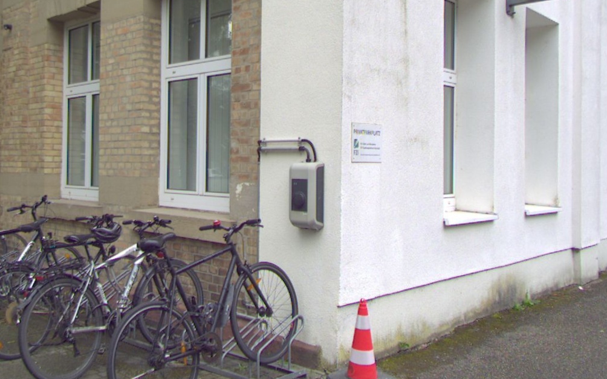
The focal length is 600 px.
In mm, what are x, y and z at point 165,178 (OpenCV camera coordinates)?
(-1480, -109, 6298)

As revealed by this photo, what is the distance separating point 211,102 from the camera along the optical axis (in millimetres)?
5850

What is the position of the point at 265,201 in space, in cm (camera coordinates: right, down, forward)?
(-32, 9, 493)

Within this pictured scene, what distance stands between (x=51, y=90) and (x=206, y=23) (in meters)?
2.44

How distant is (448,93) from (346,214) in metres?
2.98

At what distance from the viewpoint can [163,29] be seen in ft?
20.5

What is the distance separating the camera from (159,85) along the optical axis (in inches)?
245

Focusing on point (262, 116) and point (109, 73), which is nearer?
point (262, 116)

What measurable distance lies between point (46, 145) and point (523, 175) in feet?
18.9

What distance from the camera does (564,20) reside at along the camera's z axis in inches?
324

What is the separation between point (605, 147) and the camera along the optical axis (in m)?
9.81

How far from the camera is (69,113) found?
749 centimetres

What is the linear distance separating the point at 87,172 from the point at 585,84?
6.56 metres

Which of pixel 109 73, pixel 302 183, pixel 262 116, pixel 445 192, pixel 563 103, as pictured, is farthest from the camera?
pixel 563 103

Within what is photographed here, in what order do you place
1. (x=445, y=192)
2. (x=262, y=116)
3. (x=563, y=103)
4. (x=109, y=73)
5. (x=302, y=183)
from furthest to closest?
(x=563, y=103) > (x=445, y=192) > (x=109, y=73) > (x=262, y=116) > (x=302, y=183)

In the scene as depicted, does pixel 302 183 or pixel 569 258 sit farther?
pixel 569 258

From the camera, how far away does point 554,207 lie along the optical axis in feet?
25.8

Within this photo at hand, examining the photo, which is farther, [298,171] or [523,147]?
[523,147]

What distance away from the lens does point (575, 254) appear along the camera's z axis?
8709mm

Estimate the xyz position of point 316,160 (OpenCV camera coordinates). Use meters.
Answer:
(0.08, -0.20, 4.50)

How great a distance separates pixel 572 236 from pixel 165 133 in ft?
18.1

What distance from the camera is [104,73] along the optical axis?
6.46 metres

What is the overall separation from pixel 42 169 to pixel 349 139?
4.73 metres
